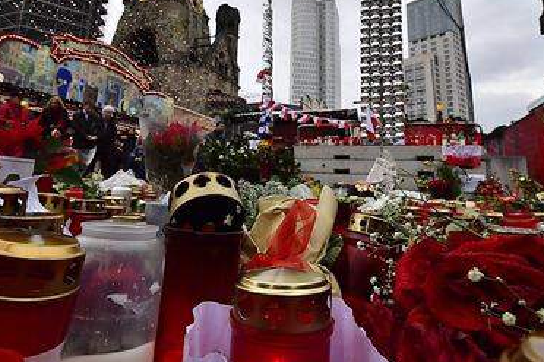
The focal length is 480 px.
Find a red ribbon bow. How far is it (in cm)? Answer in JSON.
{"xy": [288, 240], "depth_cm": 52.1}
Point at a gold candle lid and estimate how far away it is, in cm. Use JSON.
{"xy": [21, 264], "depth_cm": 26.0}
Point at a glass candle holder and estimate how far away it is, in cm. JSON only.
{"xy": [282, 323], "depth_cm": 29.2}
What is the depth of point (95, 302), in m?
0.344
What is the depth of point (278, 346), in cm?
30.3
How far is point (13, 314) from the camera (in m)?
0.266
